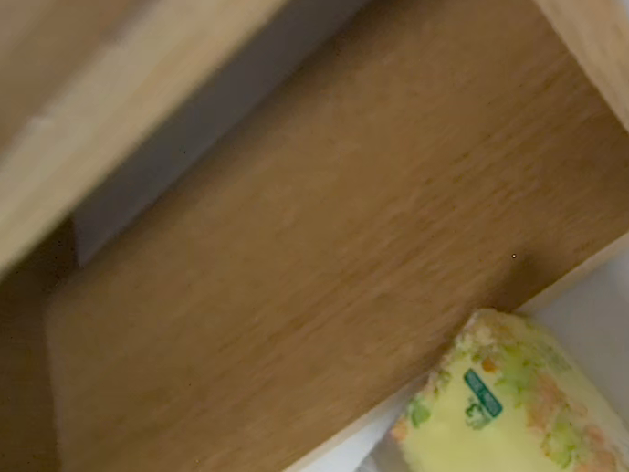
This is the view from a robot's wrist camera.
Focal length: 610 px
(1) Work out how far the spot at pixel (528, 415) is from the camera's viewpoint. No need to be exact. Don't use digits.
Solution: fourteen centimetres
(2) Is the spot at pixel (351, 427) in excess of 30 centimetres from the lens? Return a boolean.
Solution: false
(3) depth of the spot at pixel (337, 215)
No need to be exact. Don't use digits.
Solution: twenty-five centimetres
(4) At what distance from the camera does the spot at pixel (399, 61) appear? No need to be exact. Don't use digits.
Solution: twenty-five centimetres
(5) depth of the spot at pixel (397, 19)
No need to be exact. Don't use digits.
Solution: twenty-six centimetres
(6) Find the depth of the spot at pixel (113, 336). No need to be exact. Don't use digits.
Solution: thirty-three centimetres
